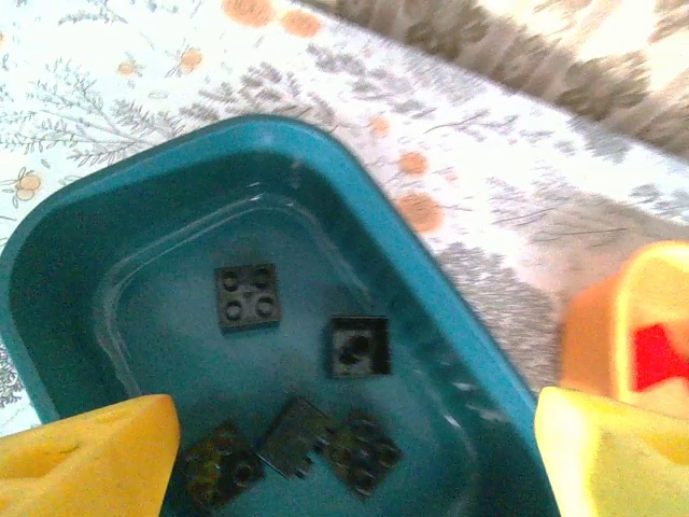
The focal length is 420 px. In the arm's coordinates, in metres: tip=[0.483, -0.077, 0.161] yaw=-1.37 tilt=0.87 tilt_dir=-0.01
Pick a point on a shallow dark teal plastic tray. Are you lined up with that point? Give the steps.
Shallow dark teal plastic tray: pixel (323, 141)
Going straight down, the gripper lands at: (298, 424)
Error right in the image ≈ 0.003 m
Error up in the image ≈ 0.131 m
Image right, in the arm's axes = (cos(yaw), sin(yaw)) = (cos(-1.37), sin(-1.37)) = (0.199, -0.980)
Image up, in the arm's axes = (-sin(yaw), cos(yaw)) = (0.980, 0.199)
Move = error right * image right + error up * image up = 0.003 * (0.199, -0.980) + 0.131 * (0.980, 0.199) = (0.129, 0.023) m
New position = tip + move = (0.483, -0.077) + (0.129, 0.023) = (0.612, -0.054) m
Length of the move = sqrt(0.129^2 + 0.023^2) = 0.131 m
Lined up (within 0.02 m)? 0.131 >= 0.02, so no
